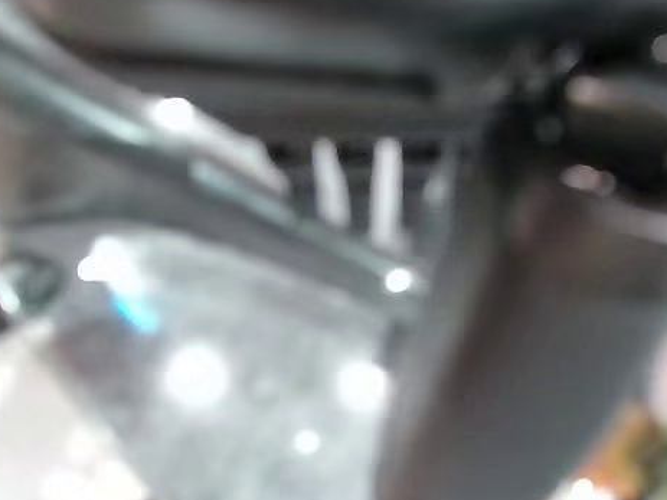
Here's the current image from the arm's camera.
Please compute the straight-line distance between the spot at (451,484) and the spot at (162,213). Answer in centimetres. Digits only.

20.5

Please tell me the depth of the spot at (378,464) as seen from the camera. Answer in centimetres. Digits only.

8.9

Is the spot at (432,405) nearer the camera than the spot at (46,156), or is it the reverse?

spot at (432,405)

